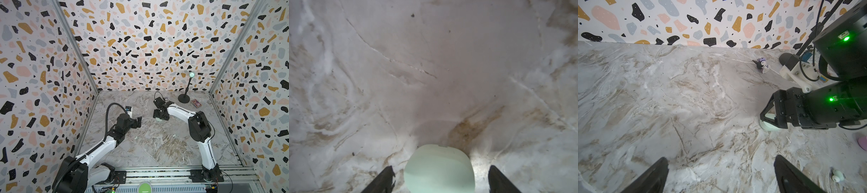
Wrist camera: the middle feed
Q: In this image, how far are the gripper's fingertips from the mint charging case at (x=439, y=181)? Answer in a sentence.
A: Distance from the claw tips to the mint charging case at (x=439, y=181) is estimated at 6 mm.
